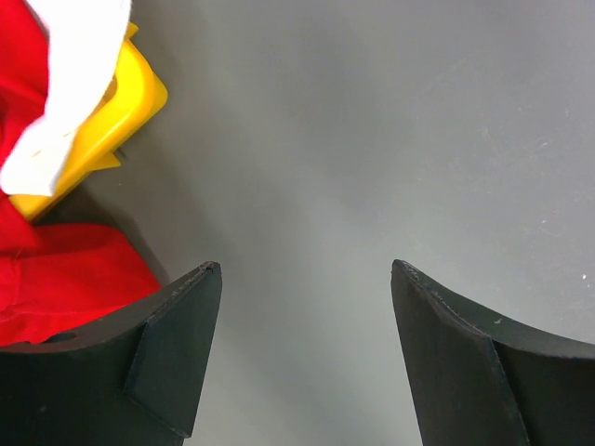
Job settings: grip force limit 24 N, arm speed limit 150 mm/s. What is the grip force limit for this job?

24 N

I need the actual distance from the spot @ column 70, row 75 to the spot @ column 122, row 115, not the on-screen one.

Roughly 0.030 m.

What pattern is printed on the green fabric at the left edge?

The fabric is red and looks plain

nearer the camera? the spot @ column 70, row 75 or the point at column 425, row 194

The spot @ column 70, row 75.

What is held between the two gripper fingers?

Nothing

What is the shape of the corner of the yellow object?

Rounded

